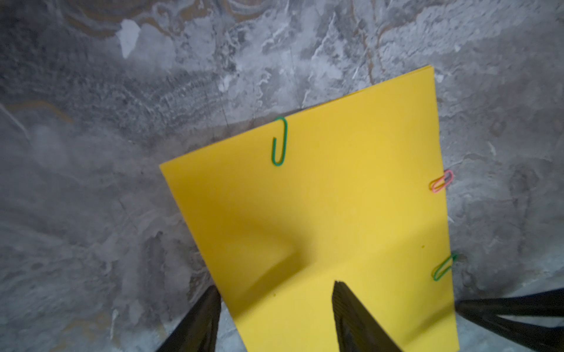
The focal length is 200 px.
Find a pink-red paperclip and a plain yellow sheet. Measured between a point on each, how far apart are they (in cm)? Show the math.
Pink-red paperclip: pixel (437, 186), depth: about 12.7 cm
Plain yellow sheet: pixel (341, 215), depth: about 11.0 cm
Difference in the image plane: about 6.9 cm
Depth difference = 12.7 - 11.0 = 1.7 cm
Straight-line distance = sqrt(difference in the image plane^2 + depth difference^2) = sqrt(6.9^2 + 1.7^2) = 7.1 cm
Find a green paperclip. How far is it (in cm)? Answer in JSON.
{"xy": [280, 118], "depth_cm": 9.3}
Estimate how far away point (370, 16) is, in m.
0.097
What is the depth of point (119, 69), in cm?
7.6
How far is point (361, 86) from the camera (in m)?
0.102
